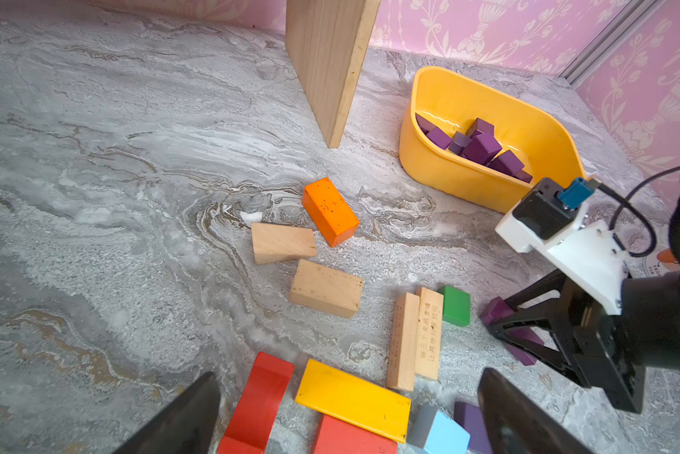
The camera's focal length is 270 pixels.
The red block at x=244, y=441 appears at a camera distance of 17 centimetres.
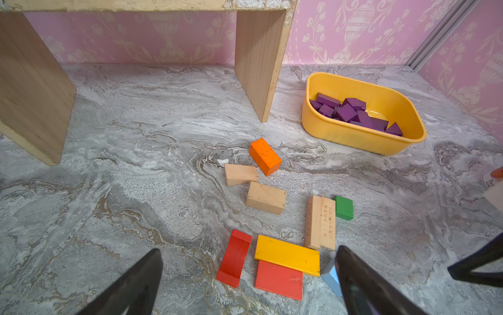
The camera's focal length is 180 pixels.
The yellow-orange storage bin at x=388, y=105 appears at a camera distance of 44 centimetres.
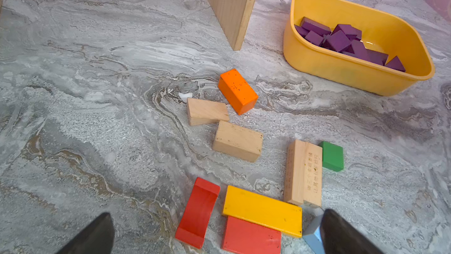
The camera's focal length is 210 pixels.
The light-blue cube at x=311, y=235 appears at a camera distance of 23 centimetres.
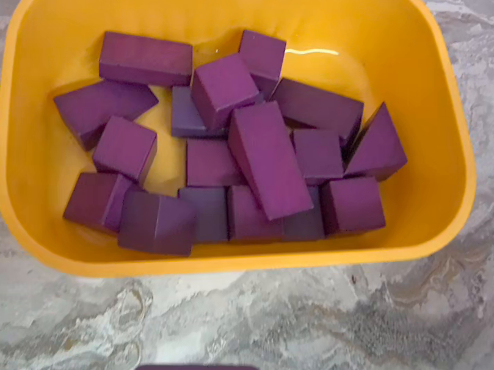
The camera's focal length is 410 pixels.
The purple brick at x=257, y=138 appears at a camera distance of 24 centimetres.
